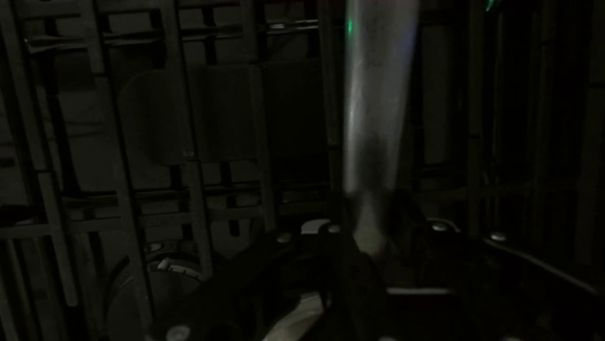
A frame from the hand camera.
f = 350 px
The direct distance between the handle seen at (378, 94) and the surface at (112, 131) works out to 0.189 m.
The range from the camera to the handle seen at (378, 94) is 0.135 m.
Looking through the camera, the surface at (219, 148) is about 0.274 m away.
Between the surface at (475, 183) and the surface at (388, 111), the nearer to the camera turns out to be the surface at (388, 111).
